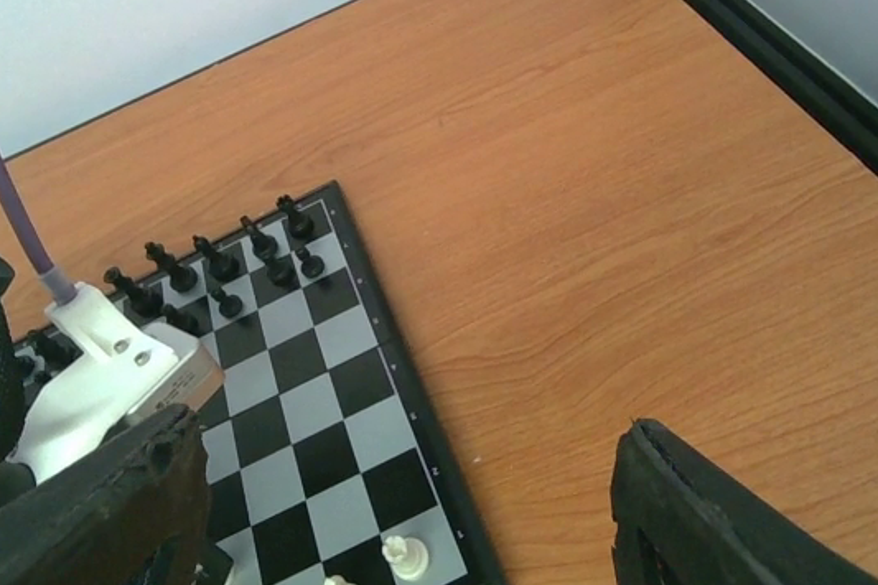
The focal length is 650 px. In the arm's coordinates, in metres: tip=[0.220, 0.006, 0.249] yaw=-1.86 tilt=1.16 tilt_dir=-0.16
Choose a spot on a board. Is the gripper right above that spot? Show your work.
Board: pixel (331, 462)
Spot straight below the gripper: below the picture
Offset right in the picture ≈ -0.115 m
Offset up in the picture ≈ 0.074 m
Picture right, in the arm's axes = (cos(yaw), sin(yaw)) = (cos(-1.86), sin(-1.86)) = (-0.285, -0.958)
Picture up, in the arm's axes = (-sin(yaw), cos(yaw)) = (0.958, -0.285)
Move = offset right · picture right + offset up · picture up = -0.115 · (-0.285, -0.958) + 0.074 · (0.958, -0.285) = (0.104, 0.089) m
Goal = tip + move = (0.220, 0.006) + (0.104, 0.089) = (0.324, 0.095) m
Distance to move = √(0.104² + 0.089²) = 0.137 m
Lined up (within 0.02 m)? 0.137 ≥ 0.02, so no
